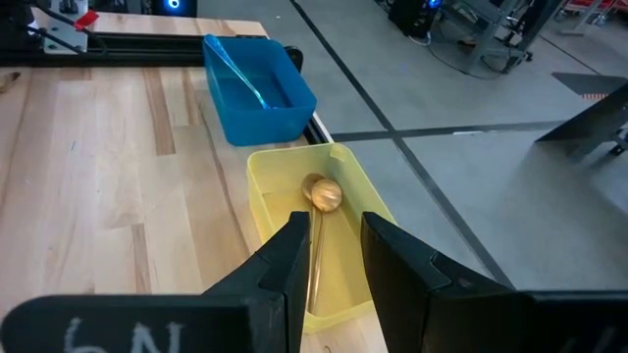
Determine the distance from the point at (68, 163) to the point at (580, 242).
A: 480 centimeters B: 224 centimeters
Answer: B
The point at (580, 242) is it farther from camera than the point at (403, 318)?
A: Yes B: No
Answer: A
Where along the depth axis is the point at (295, 139), counting from the camera?
A: 17 centimeters B: 10 centimeters C: 28 centimeters D: 47 centimeters
Answer: D
